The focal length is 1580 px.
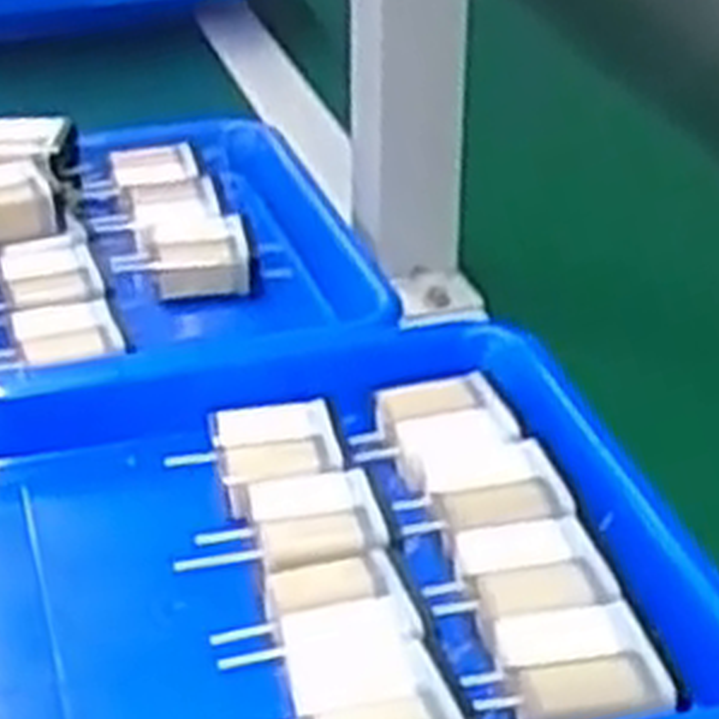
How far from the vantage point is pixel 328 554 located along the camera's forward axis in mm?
525

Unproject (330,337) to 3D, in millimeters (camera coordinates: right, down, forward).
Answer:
(-12, -9, 652)

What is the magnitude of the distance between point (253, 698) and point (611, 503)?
0.14 m

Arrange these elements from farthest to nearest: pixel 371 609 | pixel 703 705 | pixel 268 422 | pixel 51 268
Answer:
pixel 51 268 → pixel 268 422 → pixel 371 609 → pixel 703 705

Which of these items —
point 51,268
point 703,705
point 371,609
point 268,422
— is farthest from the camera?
point 51,268

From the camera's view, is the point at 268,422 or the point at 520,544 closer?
the point at 520,544

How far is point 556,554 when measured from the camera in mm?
525

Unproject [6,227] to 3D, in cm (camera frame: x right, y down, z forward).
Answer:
(-16.6, -6.2, 73.6)

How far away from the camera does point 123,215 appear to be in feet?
2.57

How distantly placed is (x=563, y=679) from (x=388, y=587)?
6.8cm

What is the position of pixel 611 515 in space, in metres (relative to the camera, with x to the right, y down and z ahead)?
(0.084, 0.053, 0.539)

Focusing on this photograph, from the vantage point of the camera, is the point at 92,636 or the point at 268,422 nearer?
the point at 92,636

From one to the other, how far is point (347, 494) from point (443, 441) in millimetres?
52

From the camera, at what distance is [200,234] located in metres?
0.75

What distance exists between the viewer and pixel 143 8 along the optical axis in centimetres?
106.4

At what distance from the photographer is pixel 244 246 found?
741 mm

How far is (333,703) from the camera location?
1.522 feet

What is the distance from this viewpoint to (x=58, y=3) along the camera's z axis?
102.8 cm

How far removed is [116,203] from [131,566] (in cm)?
29.3

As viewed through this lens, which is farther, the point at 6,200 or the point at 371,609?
the point at 6,200

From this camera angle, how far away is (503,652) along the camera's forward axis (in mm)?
485

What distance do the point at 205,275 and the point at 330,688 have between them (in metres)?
0.31

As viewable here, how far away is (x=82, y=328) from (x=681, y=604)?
297 millimetres
